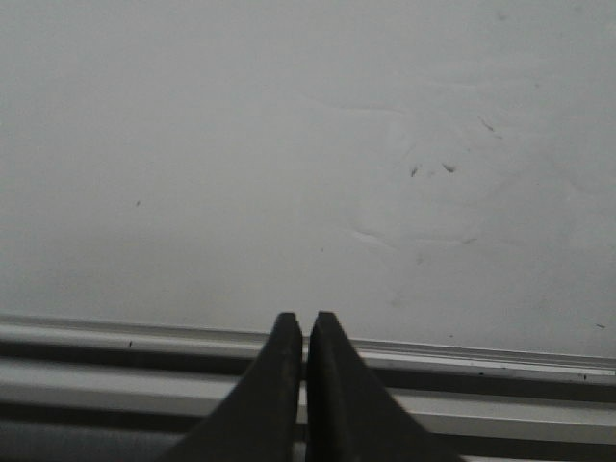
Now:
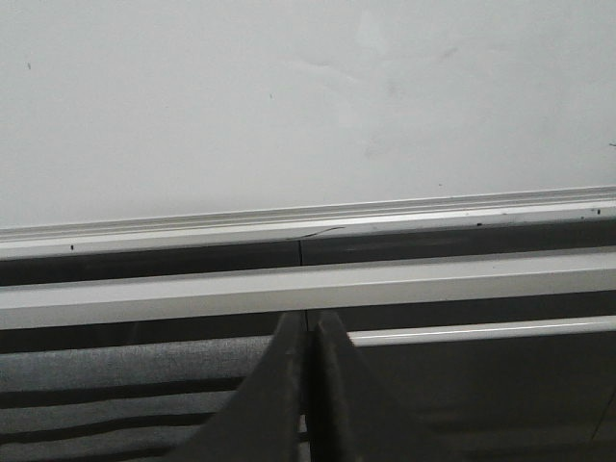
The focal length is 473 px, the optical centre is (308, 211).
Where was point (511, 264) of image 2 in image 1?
[506, 409]
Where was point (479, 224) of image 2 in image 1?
[481, 374]
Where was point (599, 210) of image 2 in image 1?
[585, 376]
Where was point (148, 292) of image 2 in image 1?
[183, 389]
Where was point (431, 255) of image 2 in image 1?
[437, 391]
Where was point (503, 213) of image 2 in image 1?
[503, 367]
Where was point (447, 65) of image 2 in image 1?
[466, 249]
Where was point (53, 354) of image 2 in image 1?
[83, 431]
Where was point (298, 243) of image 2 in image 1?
hidden
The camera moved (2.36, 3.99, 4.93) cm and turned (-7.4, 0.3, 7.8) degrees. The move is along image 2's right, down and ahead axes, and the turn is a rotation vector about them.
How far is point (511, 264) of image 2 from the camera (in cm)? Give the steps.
Same point in image 1: (506, 409)
Lens distortion: small
With the camera's turn undone = (506, 409) rotated by (7.4, -0.3, -7.8) degrees = (515, 314)
Shift in y = 314 - 264 = 50 px
Pixels from centre = 314 - 211 = 103 px
Depth = (focal length * move down - pixels from centre * move ahead) / shift = (473 * 3.99 - 103 * 4.93) / 50 = (1887.27 - 507.79) / 50 = 1379.48 / 50 = 27.6 cm
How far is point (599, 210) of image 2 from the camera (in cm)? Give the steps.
Same point in image 1: (585, 376)
Lens distortion: small
With the camera's turn undone = (585, 376) rotated by (7.4, -0.3, -7.8) degrees = (588, 273)
Shift in y = 273 - 210 = 63 px
Pixels from centre = 273 - 211 = 62 px
Depth = (focal length * move down - pixels from centre * move ahead) / shift = (473 * 3.99 - 62 * 4.93) / 63 = (1887.27 - 305.66) / 63 = 1581.61 / 63 = 25.1 cm
